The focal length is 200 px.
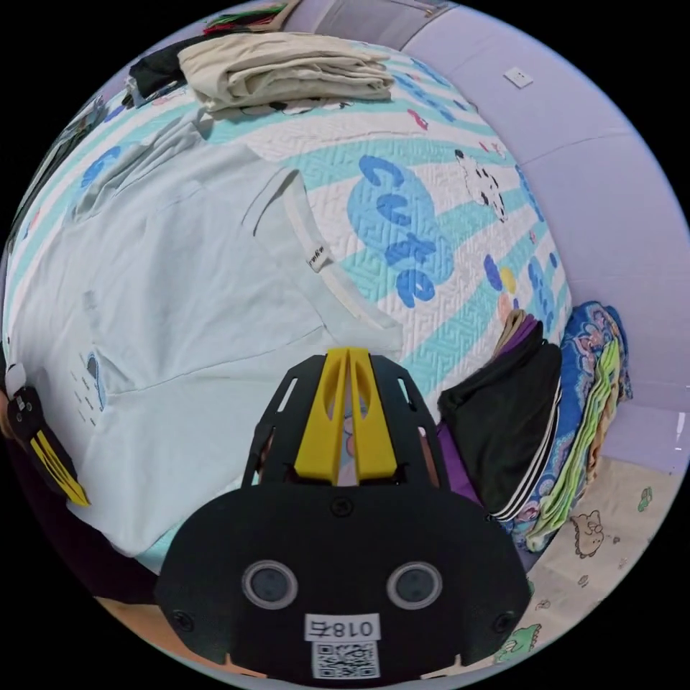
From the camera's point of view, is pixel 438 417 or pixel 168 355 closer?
pixel 168 355

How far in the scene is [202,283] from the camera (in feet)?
0.536

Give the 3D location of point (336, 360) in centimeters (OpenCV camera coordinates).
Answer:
(-0.6, 0.4, 10.8)

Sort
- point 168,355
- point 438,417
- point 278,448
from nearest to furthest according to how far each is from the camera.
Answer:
point 278,448 < point 168,355 < point 438,417

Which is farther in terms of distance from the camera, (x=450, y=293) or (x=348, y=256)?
(x=450, y=293)

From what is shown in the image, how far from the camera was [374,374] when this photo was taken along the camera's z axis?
0.320 ft

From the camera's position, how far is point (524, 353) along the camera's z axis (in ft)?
0.931

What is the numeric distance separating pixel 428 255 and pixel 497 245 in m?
0.246

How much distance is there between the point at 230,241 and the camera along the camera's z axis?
169mm

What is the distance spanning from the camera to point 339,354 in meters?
0.113

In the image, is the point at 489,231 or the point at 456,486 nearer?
the point at 456,486

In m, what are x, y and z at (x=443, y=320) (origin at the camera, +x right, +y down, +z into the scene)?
(0.140, -0.045, 0.272)

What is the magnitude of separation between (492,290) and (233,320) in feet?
1.400

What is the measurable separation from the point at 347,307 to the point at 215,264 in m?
0.147

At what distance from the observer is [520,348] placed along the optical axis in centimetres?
29.3

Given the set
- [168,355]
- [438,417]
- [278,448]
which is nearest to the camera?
[278,448]

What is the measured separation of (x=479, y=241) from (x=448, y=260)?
0.411 feet

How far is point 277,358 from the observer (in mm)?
196

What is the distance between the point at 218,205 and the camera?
158 mm

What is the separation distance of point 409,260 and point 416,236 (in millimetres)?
43

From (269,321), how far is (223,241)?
0.099m

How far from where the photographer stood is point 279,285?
0.631 ft

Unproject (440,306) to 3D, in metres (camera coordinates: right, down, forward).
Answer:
(0.135, -0.066, 0.270)
